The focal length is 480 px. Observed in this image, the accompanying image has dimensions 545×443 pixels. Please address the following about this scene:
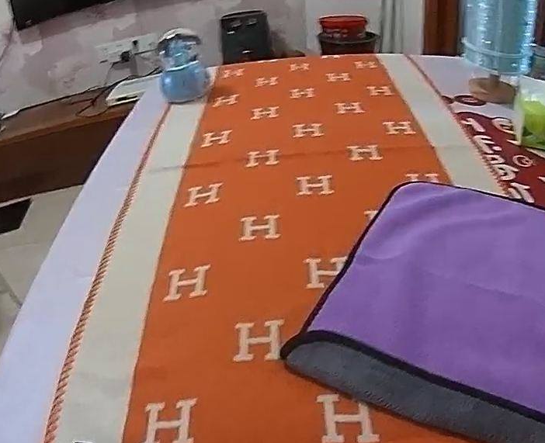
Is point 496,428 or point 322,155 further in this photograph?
point 322,155

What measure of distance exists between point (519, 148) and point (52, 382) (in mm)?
732

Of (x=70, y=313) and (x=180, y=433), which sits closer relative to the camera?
(x=180, y=433)

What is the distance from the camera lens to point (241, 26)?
204.3 centimetres

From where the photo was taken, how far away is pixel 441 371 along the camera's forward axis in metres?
0.37

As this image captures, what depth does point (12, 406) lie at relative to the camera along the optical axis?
1.303 ft

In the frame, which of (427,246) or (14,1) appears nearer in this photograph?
(427,246)

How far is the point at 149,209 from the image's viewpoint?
2.101 feet

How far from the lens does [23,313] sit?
19.85 inches

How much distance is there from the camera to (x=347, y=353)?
377 millimetres

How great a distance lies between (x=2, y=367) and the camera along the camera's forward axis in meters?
0.44

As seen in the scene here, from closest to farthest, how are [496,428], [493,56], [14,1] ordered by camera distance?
[496,428] → [493,56] → [14,1]

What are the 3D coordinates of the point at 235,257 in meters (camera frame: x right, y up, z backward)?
(-0.041, -0.040, -0.535)

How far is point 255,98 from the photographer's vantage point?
0.92 meters

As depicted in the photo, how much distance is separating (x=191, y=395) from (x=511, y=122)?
28.13 inches

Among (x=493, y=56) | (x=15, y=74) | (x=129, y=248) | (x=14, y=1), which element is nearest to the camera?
(x=129, y=248)

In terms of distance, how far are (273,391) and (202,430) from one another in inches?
2.73

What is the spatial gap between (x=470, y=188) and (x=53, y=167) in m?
2.17

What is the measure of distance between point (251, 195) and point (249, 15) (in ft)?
5.60

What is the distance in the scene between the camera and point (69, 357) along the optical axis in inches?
17.33

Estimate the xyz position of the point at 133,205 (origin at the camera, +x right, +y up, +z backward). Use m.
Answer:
(-0.195, 0.027, -0.656)

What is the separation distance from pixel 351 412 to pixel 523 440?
0.467 feet

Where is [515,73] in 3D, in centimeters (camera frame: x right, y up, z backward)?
(44.7, 30.2, -79.6)
